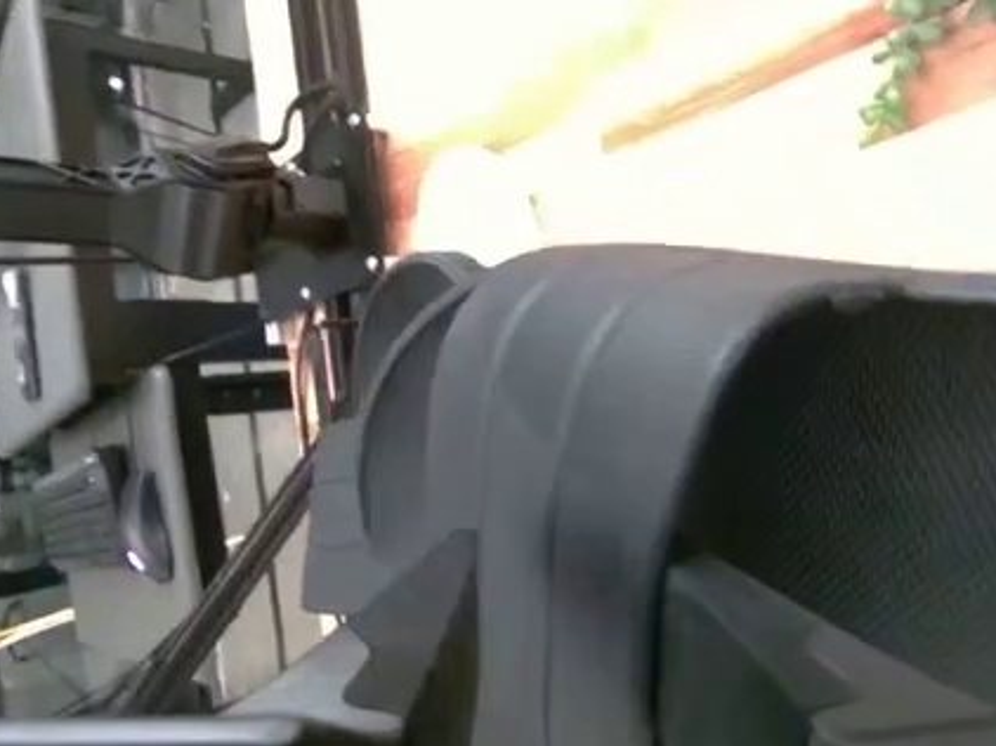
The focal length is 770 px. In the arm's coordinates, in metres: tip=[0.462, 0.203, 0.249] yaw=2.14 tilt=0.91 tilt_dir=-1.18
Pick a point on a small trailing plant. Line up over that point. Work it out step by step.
Small trailing plant: at (919, 36)
Going straight down, the gripper lands at: (565, 555)
Error right in the image: about -0.078 m (measured parallel to the ground, though from here the point appears right of the landing spot)
Error up in the image: about 0.127 m
Image right, in the arm's axes = (cos(yaw), sin(yaw)) = (cos(2.14), sin(2.14)) = (-0.539, 0.842)
Image up, in the arm's axes = (-sin(yaw), cos(yaw)) = (-0.842, -0.539)
Move = error right * image right + error up * image up = -0.078 * (-0.539, 0.842) + 0.127 * (-0.842, -0.539) = (-0.065, -0.134) m
New position = tip + move = (0.462, 0.203) + (-0.065, -0.134) = (0.397, 0.069) m
Length of the move = sqrt((-0.065)^2 + (-0.134)^2) = 0.149 m
Lined up before the move (within 0.02 m)? 0.149 >= 0.02, so no
